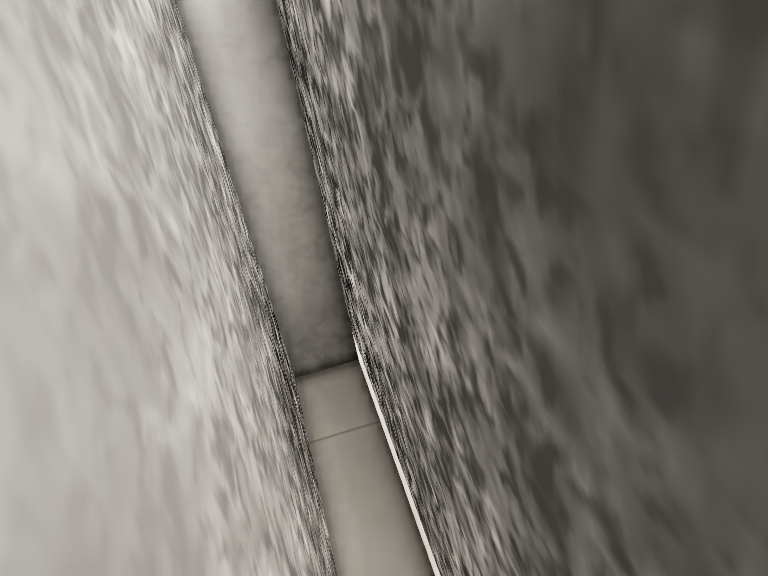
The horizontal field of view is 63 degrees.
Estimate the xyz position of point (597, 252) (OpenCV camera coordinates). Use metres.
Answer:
(0.056, -0.009, 0.163)

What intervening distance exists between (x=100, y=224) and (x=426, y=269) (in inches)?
8.06

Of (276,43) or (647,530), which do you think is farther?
(276,43)

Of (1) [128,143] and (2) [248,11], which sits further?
(2) [248,11]

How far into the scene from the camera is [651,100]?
12.4 centimetres

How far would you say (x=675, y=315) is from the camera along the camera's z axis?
13.6 centimetres

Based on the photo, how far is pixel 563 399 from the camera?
0.708ft

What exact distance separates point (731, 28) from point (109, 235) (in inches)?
8.16

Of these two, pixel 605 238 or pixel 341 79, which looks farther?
pixel 341 79

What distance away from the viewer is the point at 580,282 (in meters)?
0.178

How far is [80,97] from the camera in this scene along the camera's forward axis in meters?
0.244

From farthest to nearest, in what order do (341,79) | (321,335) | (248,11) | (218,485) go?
1. (321,335)
2. (248,11)
3. (341,79)
4. (218,485)

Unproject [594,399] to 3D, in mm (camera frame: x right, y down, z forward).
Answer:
(64, 34, 190)

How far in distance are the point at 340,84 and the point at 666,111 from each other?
1.430 ft

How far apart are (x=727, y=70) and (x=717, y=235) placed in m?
0.030

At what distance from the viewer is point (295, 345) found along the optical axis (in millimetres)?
1273

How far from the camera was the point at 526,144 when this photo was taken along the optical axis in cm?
18.8

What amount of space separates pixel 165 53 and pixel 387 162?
0.296 m

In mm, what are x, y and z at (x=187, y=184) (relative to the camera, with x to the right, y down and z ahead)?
(-152, -80, 482)

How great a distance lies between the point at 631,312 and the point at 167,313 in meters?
0.213

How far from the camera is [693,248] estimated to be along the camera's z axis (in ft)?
0.406

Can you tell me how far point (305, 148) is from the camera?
3.458 ft

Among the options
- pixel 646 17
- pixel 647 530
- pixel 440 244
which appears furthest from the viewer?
pixel 440 244
